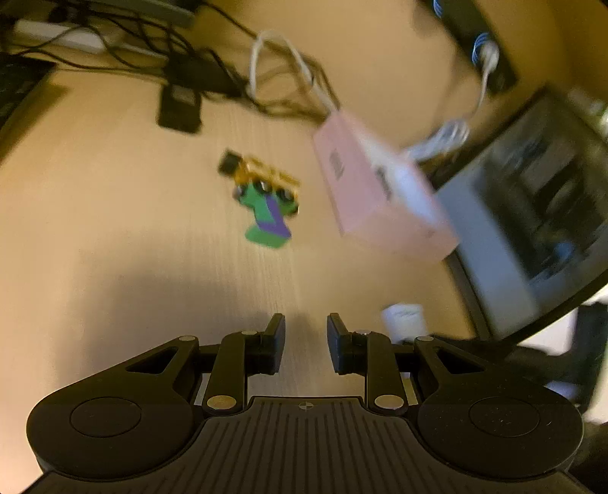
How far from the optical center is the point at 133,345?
0.128m

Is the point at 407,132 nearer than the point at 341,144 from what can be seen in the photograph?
No

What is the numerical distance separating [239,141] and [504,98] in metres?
0.567

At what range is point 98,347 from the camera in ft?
0.373

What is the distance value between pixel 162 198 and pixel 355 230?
0.652 feet

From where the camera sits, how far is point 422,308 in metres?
0.343

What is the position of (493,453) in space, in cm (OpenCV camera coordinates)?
(3.8, 4.1, 3.7)

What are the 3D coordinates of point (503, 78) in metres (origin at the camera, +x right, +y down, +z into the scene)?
(0.398, -0.348, 0.384)

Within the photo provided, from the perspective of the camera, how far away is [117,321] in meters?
0.128

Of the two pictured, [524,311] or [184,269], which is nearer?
[184,269]

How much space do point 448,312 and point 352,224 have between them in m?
0.226

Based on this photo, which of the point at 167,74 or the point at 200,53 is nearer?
the point at 167,74

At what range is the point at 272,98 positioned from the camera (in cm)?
40.9

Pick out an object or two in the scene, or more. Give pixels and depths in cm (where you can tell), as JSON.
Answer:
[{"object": "monitor", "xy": [532, 228], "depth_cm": 36.6}, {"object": "white charger", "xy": [402, 320], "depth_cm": 27.7}, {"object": "black power adapter", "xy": [178, 106], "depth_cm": 23.8}, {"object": "white cable", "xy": [254, 66]}, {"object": "yellow toy truck", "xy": [268, 174], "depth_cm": 24.4}]

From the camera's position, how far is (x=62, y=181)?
0.139 metres

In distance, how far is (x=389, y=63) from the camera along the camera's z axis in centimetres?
38.1

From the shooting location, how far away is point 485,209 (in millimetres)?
441

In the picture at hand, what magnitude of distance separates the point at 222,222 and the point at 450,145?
474 mm
